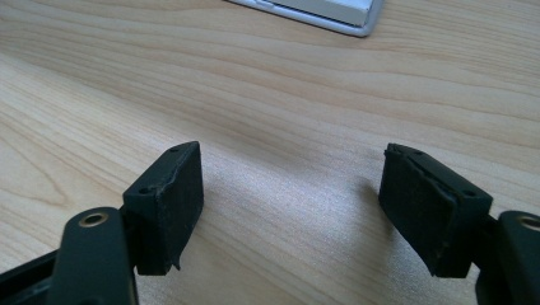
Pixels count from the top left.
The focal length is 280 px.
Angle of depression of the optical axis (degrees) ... 62
